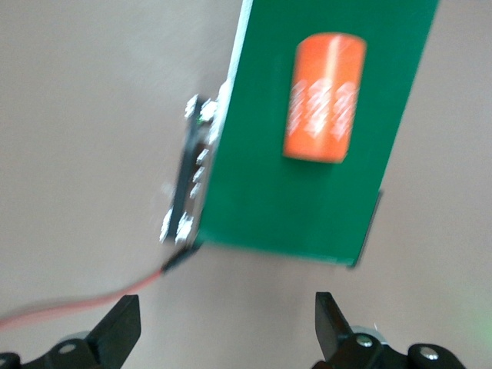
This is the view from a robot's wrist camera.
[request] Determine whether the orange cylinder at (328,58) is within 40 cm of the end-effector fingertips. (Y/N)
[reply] Y.
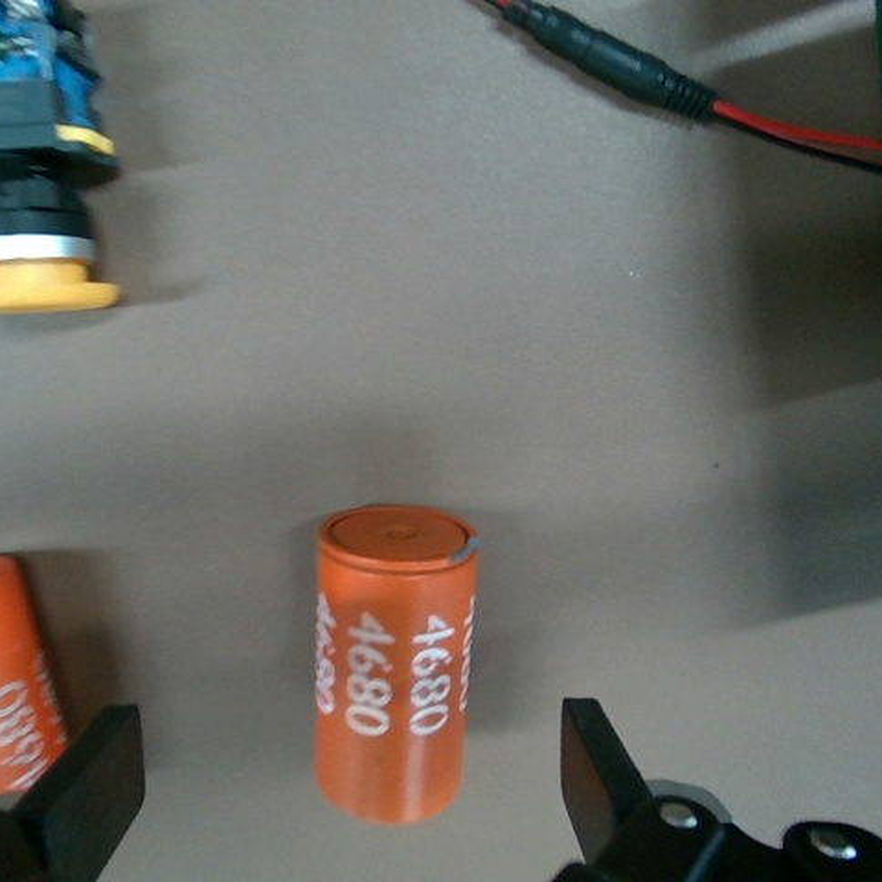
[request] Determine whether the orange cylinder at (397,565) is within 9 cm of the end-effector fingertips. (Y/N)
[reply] Y.
